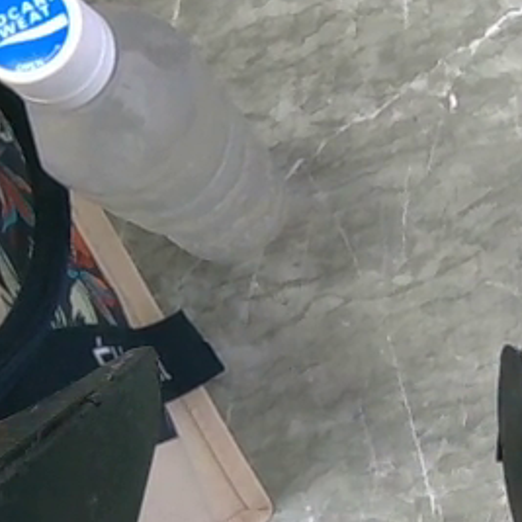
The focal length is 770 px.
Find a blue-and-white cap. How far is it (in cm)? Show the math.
Pixel: (43, 40)
Edge pixels: (8, 84), (81, 0)
Size in pixels = √((81 − 8)² + (84 − 0)²) = 111 px
Physical size ≈ 2.8 cm
Distance = focal length × physical size / size in pixels = 770 × 2.8 / 111 = 19.4 cm
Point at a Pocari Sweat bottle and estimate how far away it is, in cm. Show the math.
Pixel: (137, 131)
Edge pixels: (52, 173), (204, 64)
Size in pixels = √((204 − 52)² + (173 − 64)²) = 187 px
Physical size ≈ 6.0 cm
Distance = focal length × physical size / size in pixels = 770 × 6.0 / 187 = 24.7 cm
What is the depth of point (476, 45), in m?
0.40
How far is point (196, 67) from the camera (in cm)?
25.0
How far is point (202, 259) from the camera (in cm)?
38.7
